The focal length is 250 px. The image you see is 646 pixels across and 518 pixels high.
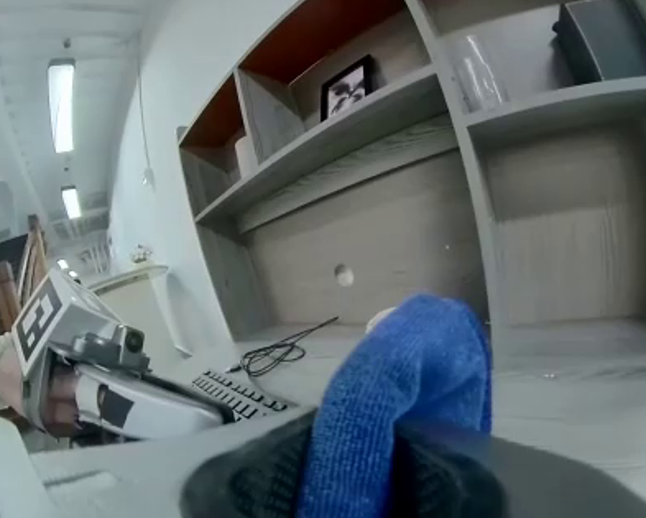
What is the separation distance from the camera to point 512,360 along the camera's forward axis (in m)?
0.233

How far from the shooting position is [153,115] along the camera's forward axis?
4.081ft

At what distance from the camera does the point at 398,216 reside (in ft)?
1.362

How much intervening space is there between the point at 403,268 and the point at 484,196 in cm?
23.5

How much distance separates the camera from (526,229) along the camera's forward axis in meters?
0.285

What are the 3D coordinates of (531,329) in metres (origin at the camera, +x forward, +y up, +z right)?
(0.275, -0.097, 0.301)

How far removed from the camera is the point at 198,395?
154 millimetres

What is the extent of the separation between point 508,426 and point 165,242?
5.764 feet

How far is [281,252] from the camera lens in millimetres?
637

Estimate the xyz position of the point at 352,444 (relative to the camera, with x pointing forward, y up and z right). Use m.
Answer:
(0.064, -0.057, 0.008)

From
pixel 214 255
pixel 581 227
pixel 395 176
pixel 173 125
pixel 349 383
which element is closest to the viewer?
pixel 349 383

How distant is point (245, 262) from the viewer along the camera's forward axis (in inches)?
28.10

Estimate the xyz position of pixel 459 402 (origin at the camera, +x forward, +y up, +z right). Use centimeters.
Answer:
(8.7, -6.2, 5.9)

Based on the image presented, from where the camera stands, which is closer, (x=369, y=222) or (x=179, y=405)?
(x=179, y=405)

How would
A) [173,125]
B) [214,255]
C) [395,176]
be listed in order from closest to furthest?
[395,176], [214,255], [173,125]

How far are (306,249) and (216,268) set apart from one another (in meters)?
0.259

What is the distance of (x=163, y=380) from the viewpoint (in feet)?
0.571

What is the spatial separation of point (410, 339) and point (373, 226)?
1.257 feet

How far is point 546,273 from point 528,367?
15.2 centimetres

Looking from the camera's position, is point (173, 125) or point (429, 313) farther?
point (173, 125)

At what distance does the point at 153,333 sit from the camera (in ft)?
3.653

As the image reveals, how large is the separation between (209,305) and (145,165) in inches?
43.65

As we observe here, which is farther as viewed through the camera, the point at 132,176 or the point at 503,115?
the point at 132,176
